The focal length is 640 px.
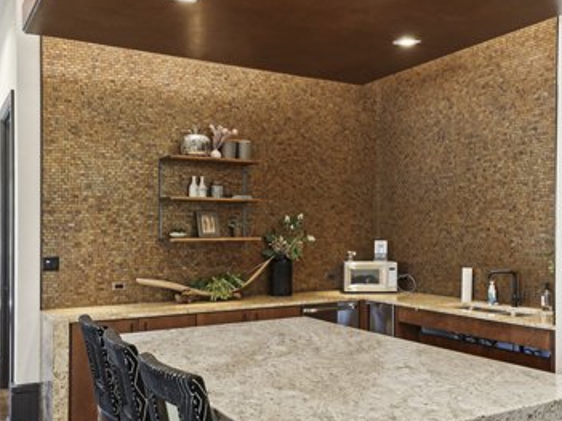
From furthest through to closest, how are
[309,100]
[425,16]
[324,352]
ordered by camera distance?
[309,100]
[425,16]
[324,352]

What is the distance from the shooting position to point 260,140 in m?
5.74

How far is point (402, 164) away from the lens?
5946 mm

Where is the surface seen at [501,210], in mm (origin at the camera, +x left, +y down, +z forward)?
(-1687, 1, 4827)

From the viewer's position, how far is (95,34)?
401 centimetres

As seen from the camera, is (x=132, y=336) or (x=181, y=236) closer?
(x=132, y=336)

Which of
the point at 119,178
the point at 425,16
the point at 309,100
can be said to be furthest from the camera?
the point at 309,100

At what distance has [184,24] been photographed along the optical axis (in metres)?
3.84

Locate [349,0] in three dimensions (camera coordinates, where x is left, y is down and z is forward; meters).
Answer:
(-0.36, -1.09, 3.36)

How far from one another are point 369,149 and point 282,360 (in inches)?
157

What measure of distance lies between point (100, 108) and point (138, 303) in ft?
5.05

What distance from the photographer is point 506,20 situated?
3622 millimetres

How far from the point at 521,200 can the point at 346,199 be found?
1.89 metres

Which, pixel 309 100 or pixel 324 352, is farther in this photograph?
pixel 309 100

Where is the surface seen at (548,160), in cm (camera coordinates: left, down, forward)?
(-189, -35, 446)

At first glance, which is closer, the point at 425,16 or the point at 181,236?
the point at 425,16

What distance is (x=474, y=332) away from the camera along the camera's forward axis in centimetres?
424

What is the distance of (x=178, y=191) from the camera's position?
17.5ft

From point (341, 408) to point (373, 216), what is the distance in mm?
4534

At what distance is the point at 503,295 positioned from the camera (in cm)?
481

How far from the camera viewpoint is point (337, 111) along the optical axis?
6.14m

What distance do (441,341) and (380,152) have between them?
211 cm

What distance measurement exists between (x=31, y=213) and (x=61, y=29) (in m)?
1.45
